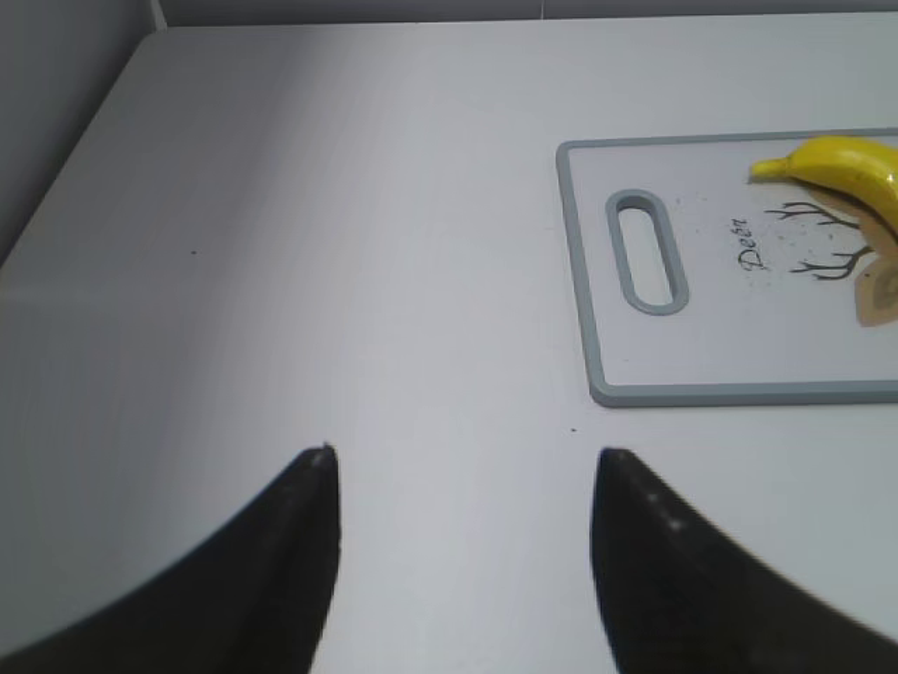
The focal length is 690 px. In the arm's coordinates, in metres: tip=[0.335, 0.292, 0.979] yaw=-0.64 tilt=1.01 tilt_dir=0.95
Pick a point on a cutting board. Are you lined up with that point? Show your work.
Cutting board: pixel (775, 312)
Where the gripper would land if lowered straight down: below the image
Offset right in the image ≈ 0.183 m
Offset up in the image ≈ 0.210 m
Image right, in the arm's axes = (cos(yaw), sin(yaw)) = (cos(-0.64), sin(-0.64)) = (0.802, -0.597)
Image up, in the arm's axes = (-sin(yaw), cos(yaw)) = (0.597, 0.802)
Move = offset right · image right + offset up · image up = 0.183 · (0.802, -0.597) + 0.210 · (0.597, 0.802) = (0.272, 0.059) m
New position = tip + move = (0.335, 0.292) + (0.272, 0.059) = (0.607, 0.351) m
Distance to move = √(0.272² + 0.059²) = 0.278 m
Lined up (within 0.02 m)? 0.278 ≥ 0.02, so no
